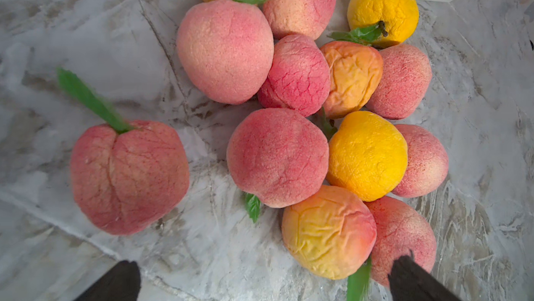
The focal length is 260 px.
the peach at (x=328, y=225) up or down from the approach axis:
Down.
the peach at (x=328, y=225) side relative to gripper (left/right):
Right.
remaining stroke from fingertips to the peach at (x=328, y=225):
7.0 centimetres.
